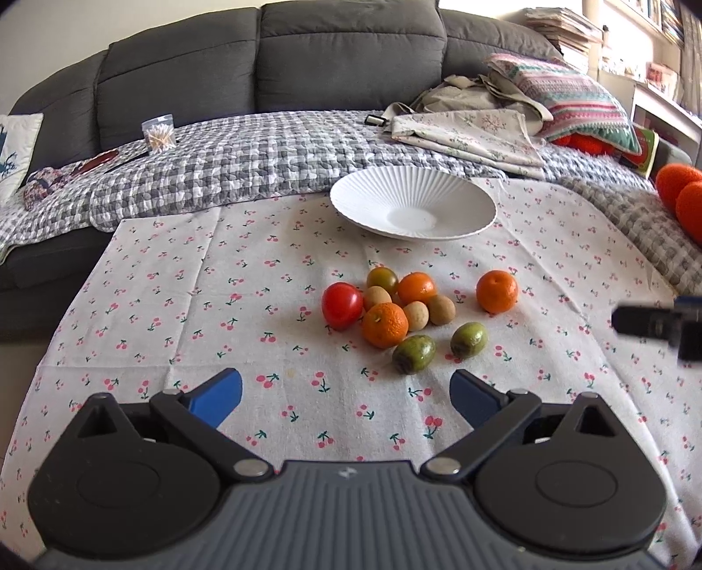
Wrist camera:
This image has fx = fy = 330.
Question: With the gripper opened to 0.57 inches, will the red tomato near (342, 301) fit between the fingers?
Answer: nope

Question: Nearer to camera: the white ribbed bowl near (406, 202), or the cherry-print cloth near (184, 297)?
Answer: the cherry-print cloth

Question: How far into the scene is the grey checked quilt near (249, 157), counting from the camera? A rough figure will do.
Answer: roughly 19 inches

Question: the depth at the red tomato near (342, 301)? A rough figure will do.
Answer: roughly 11 inches

